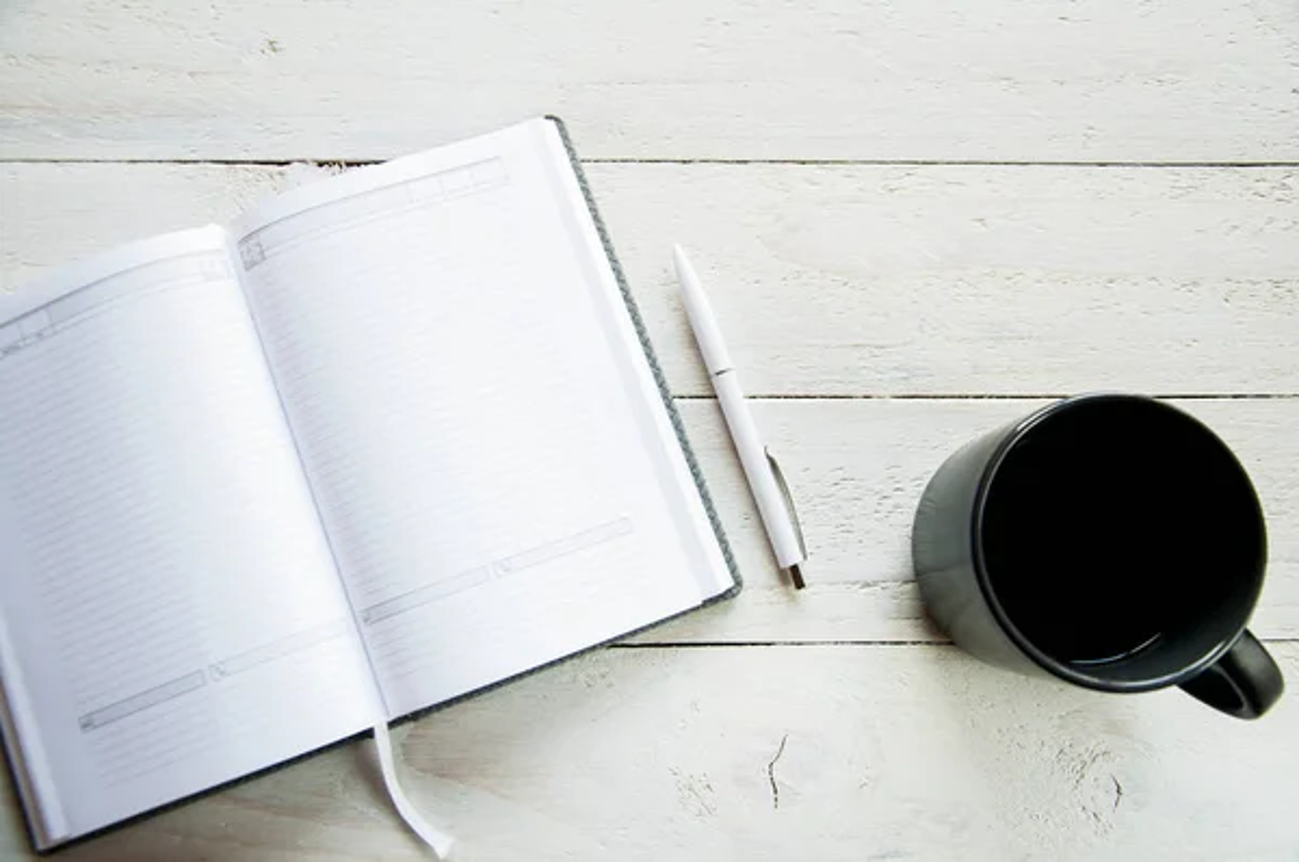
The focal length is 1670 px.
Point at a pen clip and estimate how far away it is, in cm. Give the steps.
Position in the image: (786, 497)
Edge pixels: (767, 447), (806, 555)
Span in pixels = √((806 − 767)² + (555 − 447)²) = 115 px
Real span ≈ 4.3 cm
Distance from the camera = focal length × real span ÷ span in pixels = 1670 × 4.3 ÷ 115 = 62.4 cm
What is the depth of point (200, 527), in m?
0.57
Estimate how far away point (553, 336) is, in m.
0.59
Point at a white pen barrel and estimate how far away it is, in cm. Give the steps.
Position in the image: (758, 471)
Edge pixels: (722, 373), (793, 564)
Span in pixels = √((793 − 722)² + (564 − 373)²) = 204 px
Real span ≈ 7.5 cm
Distance from the camera = focal length × real span ÷ span in pixels = 1670 × 7.5 ÷ 204 = 61.4 cm
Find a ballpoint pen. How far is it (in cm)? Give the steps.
Position in the image: (743, 427)
Edge pixels: (674, 250), (799, 588)
Span in pixels = √((799 − 674)² + (588 − 250)²) = 360 px
Real span ≈ 13.3 cm
Distance from the camera = focal length × real span ÷ span in pixels = 1670 × 13.3 ÷ 360 = 61.7 cm
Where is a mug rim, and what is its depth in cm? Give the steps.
Position in the image: (1001, 609)
Edge pixels: (1027, 416), (1170, 685)
Span in pixels = √((1170 − 1027)² + (685 − 416)²) = 305 px
Real span ≈ 9.4 cm
Distance from the camera = focal length × real span ÷ span in pixels = 1670 × 9.4 ÷ 305 = 51.5 cm
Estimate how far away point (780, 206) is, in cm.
63.3
